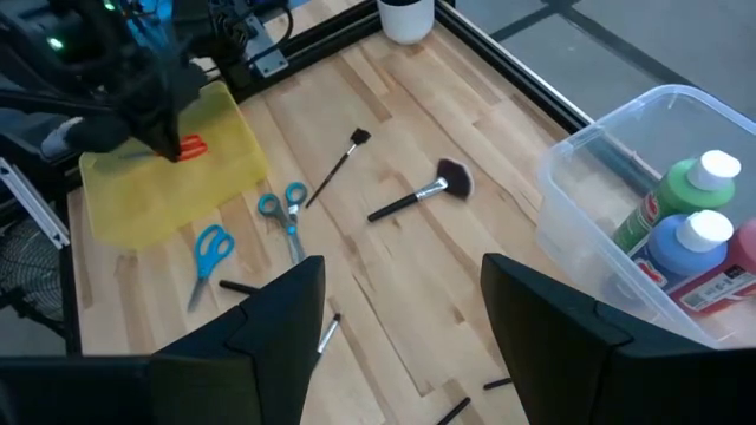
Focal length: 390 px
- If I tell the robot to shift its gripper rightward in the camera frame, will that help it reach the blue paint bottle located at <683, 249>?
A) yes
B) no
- A
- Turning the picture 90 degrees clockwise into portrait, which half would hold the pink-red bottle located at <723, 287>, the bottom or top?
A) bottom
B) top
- A
